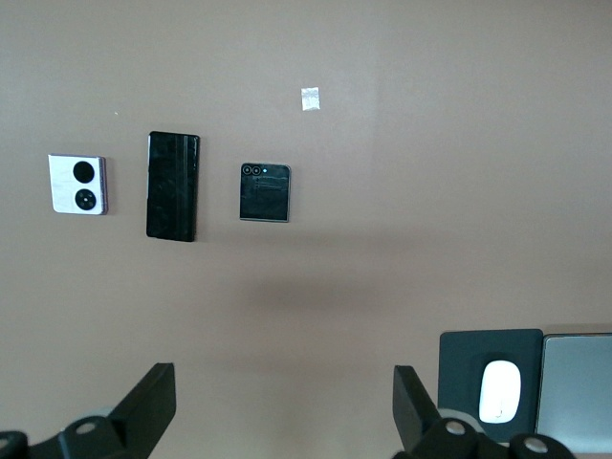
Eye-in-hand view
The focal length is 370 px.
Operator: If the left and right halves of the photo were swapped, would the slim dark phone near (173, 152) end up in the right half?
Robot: yes
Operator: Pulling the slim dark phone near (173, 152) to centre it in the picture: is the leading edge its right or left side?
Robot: right
